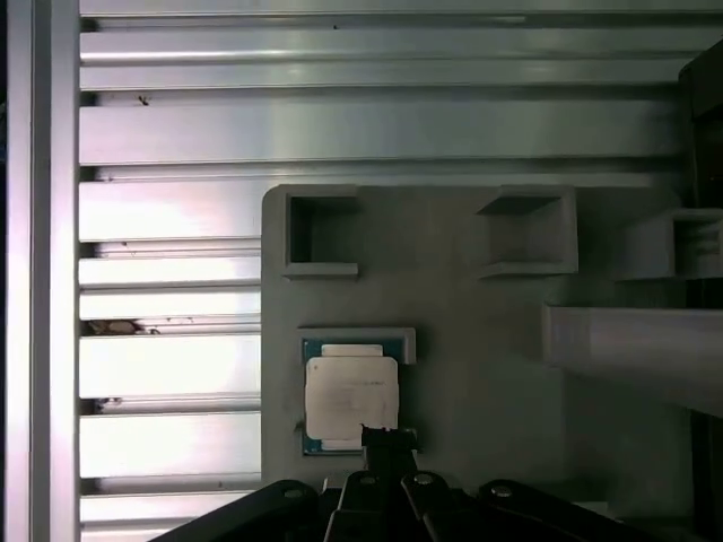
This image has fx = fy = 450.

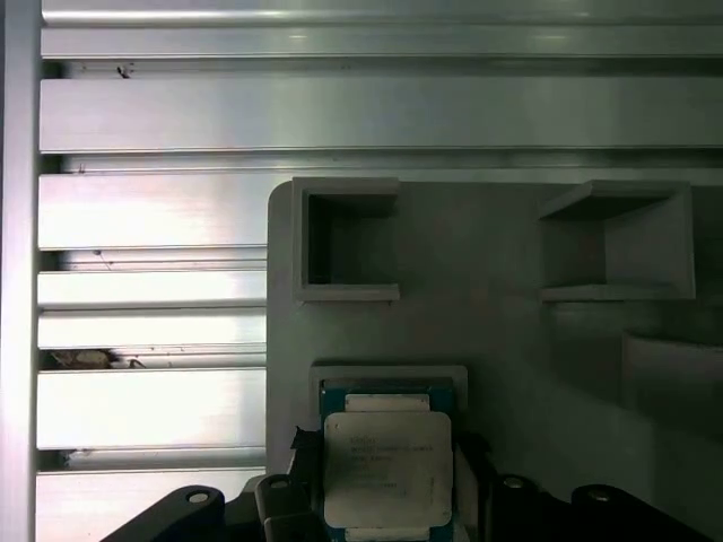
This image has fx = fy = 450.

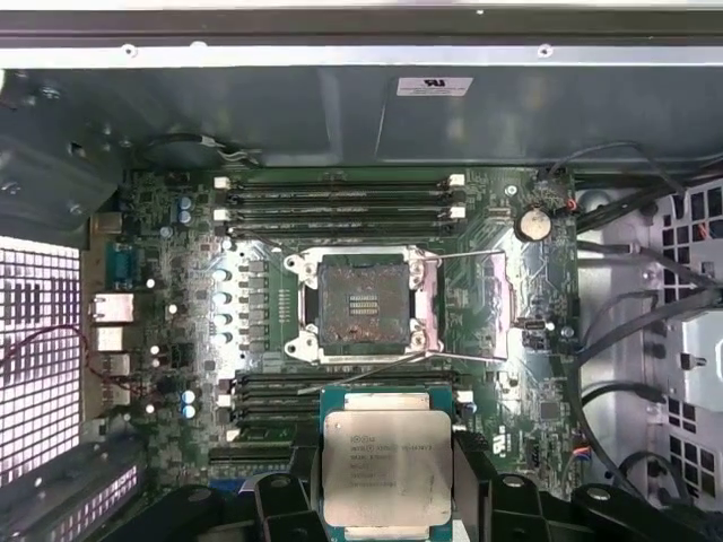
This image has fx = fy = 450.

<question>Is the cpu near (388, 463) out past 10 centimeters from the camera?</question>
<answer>yes</answer>
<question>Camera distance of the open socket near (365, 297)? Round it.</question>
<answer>29 centimeters</answer>
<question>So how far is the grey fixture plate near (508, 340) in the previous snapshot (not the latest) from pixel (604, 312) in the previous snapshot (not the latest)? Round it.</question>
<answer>4 centimeters</answer>
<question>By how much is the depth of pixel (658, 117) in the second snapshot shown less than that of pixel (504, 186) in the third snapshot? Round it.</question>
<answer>11 centimeters</answer>
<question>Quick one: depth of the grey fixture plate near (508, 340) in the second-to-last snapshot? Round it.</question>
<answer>18 centimeters</answer>
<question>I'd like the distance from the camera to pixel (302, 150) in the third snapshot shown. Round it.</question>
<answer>27 centimeters</answer>
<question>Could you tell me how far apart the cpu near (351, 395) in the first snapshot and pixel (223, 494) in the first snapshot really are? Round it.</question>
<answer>9 centimeters</answer>
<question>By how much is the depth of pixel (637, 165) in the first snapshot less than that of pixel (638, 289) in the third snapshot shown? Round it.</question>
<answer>8 centimeters</answer>
